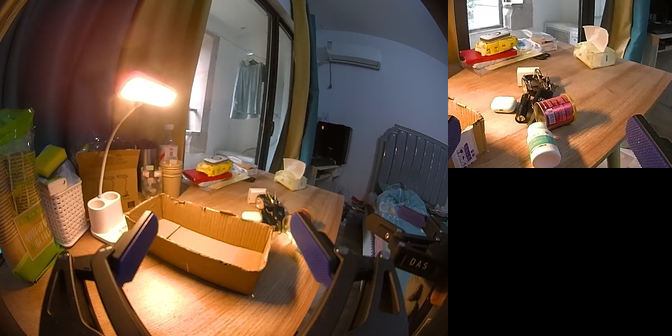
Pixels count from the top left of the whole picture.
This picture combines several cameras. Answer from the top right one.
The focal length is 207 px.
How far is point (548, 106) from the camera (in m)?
0.343
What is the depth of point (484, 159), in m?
0.285
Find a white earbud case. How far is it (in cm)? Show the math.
Location: (503, 104)
Edge pixels: (490, 105), (517, 105)
Size in pixels = 517 - 490 = 27 px
True size ≈ 5.6 cm
Distance = focal length · true size / size in pixels = 207 · 5.6 / 27 = 42.9 cm
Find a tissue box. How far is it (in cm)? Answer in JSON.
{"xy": [595, 53], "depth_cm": 60.6}
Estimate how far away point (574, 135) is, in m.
0.342
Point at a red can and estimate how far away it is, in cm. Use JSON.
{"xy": [556, 109], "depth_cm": 34.3}
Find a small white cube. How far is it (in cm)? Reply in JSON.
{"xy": [527, 71], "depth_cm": 50.6}
